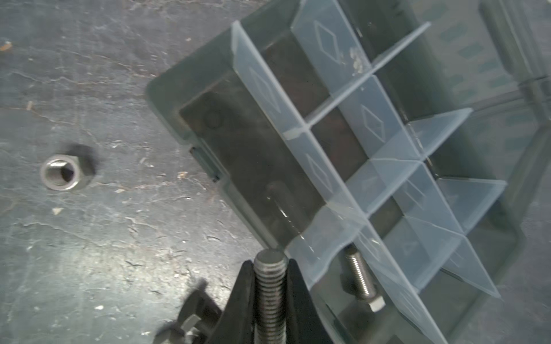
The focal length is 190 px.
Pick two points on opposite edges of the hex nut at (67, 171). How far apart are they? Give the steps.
Real span ~ 2.3 cm
Opposite edges: (67, 155), (67, 190)
Span in pixels = 190 - 155 = 35 px
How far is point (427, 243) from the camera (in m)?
0.17
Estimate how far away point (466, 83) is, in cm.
23.0
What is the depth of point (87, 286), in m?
0.15
